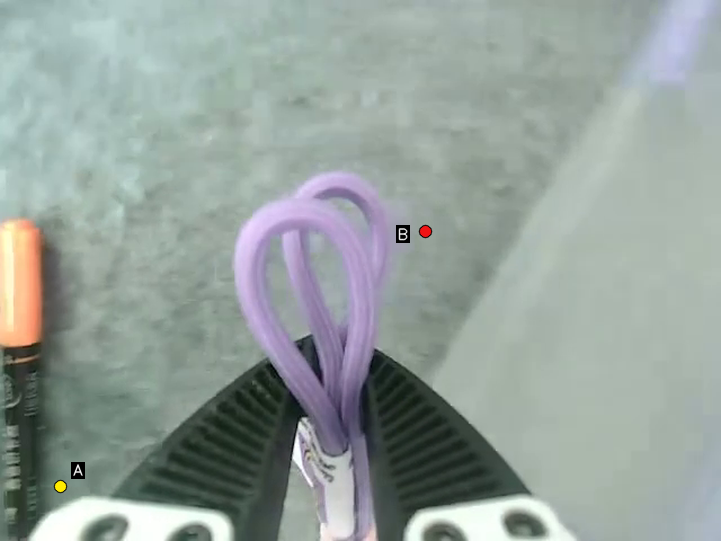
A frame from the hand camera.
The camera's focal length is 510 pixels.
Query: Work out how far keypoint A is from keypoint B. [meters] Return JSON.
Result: {"estimate_m": 0.162}
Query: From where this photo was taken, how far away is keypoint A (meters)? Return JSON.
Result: {"estimate_m": 0.184}
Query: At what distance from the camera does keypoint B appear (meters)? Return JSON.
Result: {"estimate_m": 0.184}
